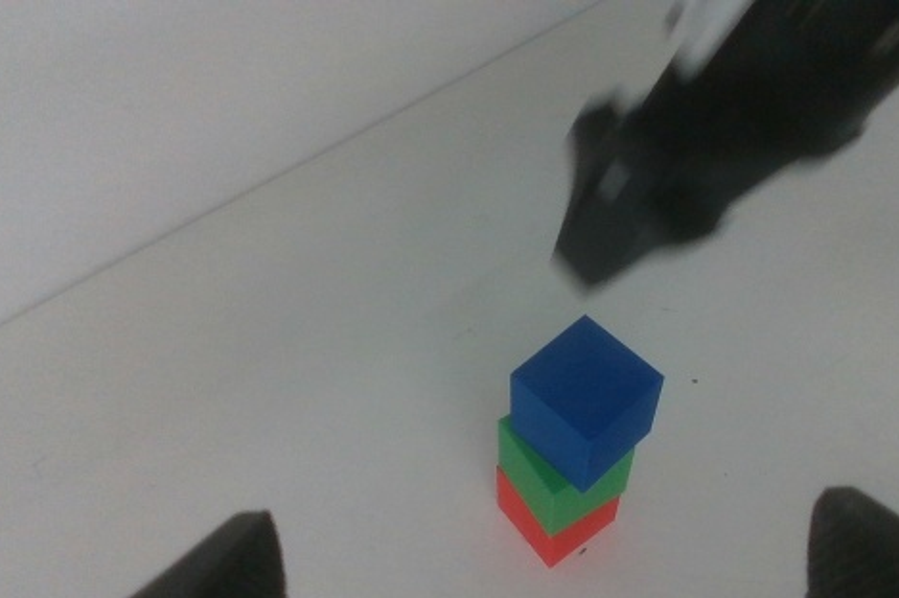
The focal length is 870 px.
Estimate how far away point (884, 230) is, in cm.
65.7
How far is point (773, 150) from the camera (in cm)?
24.6
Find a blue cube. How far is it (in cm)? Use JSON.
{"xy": [583, 386], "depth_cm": 38.1}
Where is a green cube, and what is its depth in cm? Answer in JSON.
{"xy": [556, 505], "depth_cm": 42.1}
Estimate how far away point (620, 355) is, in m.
0.39
